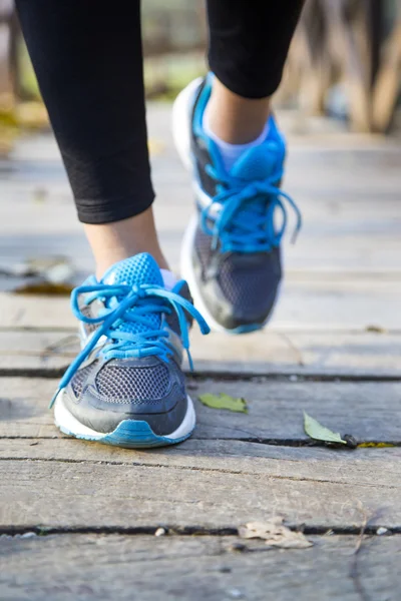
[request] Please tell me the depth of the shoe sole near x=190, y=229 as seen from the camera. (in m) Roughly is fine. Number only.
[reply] 1.08
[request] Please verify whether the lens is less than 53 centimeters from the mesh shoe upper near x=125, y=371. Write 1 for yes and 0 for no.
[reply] 0
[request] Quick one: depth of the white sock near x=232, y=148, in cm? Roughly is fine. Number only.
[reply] 102
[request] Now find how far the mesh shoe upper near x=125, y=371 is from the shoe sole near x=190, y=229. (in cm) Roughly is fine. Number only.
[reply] 29
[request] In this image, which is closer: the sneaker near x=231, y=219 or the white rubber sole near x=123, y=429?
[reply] white rubber sole
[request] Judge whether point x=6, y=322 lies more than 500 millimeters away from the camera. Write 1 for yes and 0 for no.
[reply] 1
